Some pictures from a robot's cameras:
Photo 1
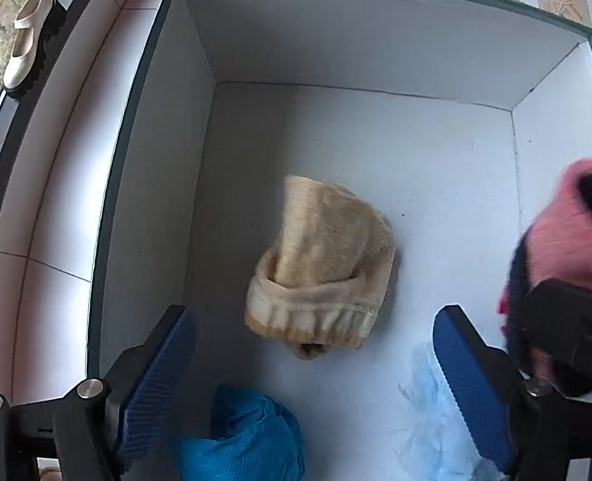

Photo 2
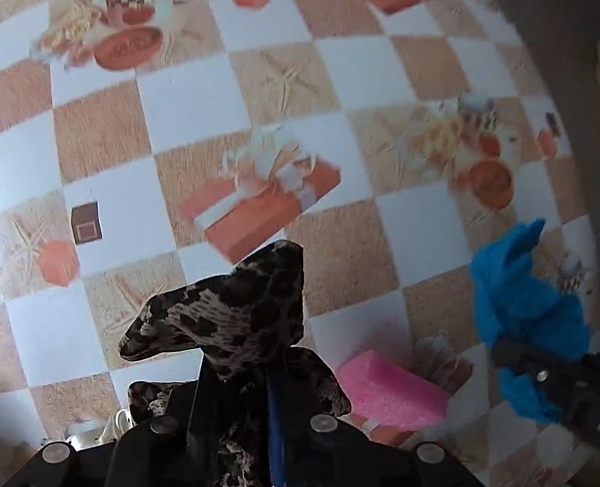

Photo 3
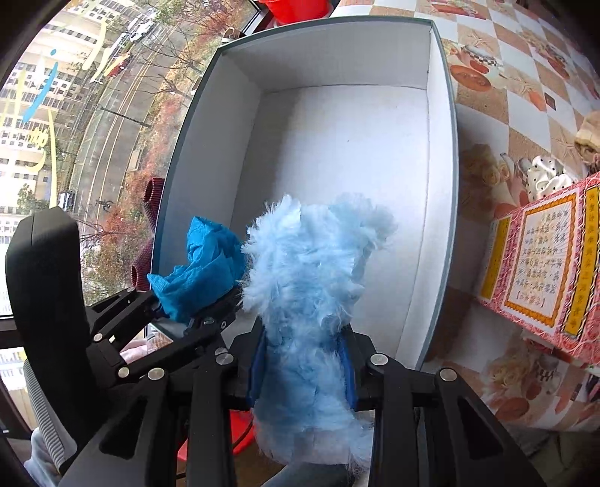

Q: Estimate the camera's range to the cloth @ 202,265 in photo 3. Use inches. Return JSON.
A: {"value_in": 5.2}
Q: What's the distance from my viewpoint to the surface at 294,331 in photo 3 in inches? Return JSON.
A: {"value_in": 3.7}
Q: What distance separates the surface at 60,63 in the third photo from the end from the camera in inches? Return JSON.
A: {"value_in": 28.3}
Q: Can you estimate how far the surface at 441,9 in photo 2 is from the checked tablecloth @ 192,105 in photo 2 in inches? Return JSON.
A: {"value_in": 10.3}
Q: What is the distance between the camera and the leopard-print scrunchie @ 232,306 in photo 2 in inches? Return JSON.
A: {"value_in": 3.0}
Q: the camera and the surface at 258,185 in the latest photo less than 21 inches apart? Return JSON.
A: {"value": true}
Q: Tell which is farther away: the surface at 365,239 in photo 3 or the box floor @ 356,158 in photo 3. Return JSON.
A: {"value": "box floor @ 356,158 in photo 3"}
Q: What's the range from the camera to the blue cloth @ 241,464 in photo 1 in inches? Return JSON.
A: {"value_in": 5.3}
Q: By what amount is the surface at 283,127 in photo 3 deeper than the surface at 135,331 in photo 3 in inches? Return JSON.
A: {"value_in": 4.2}
